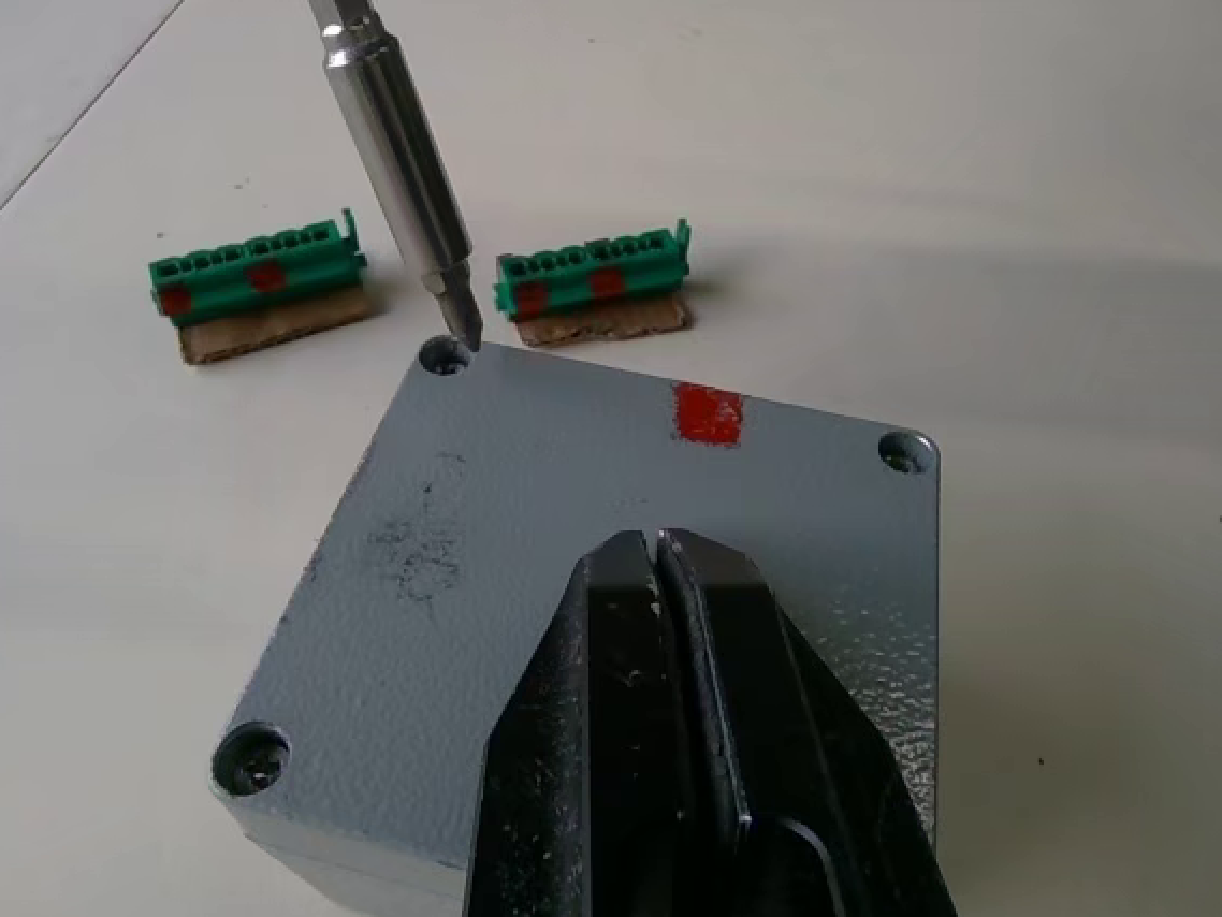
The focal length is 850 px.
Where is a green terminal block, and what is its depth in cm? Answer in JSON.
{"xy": [647, 263], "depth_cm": 20.4}
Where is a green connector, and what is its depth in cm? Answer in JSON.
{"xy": [314, 260], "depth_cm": 19.9}
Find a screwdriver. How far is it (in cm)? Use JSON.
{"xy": [366, 67], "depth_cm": 9.3}
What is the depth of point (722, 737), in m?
0.063
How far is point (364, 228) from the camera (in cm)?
22.6
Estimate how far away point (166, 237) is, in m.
0.222
